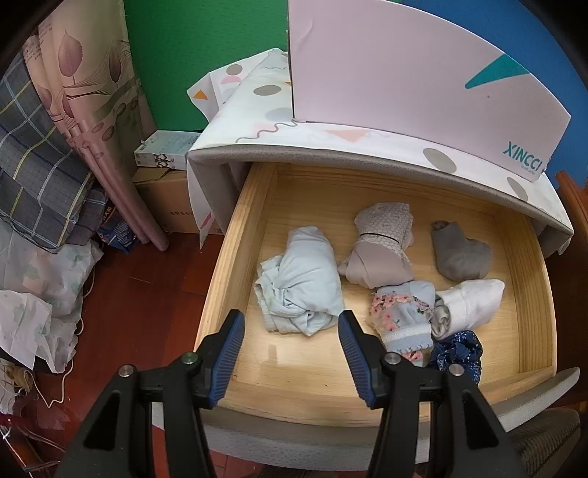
**Question:** Tell me: the wooden drawer at column 235, row 257 or the surface at column 221, row 95, which is nearer the camera?
**Answer:** the wooden drawer at column 235, row 257

**Question:** Report the point-to-point distance between the surface at column 221, row 95 and the surface at column 151, row 335. [metres]
**Answer:** 0.643 m

**Question:** Measure how far the wooden drawer at column 235, row 257 and the surface at column 286, row 300 are from each other. [metres]
**Answer:** 0.064 m

**Question:** What's the distance from my viewpoint to the surface at column 286, row 300 (metres)?
**Answer:** 0.215 m

**Question:** Compare the depth of the surface at column 151, row 193 and the surface at column 394, row 236; which is closer to the camera?
**Answer:** the surface at column 394, row 236

